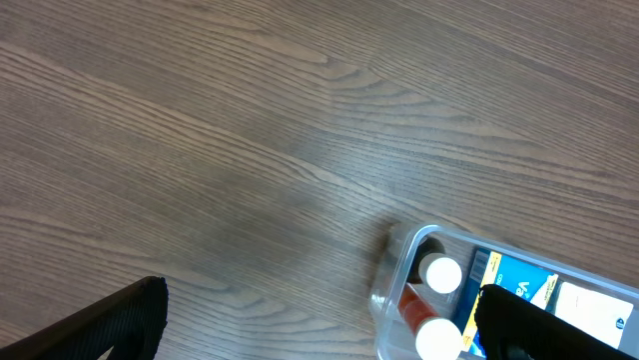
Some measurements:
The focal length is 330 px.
[request] Across, is the white cap @ (440, 270) bigger than 10 millimeters?
[reply] yes
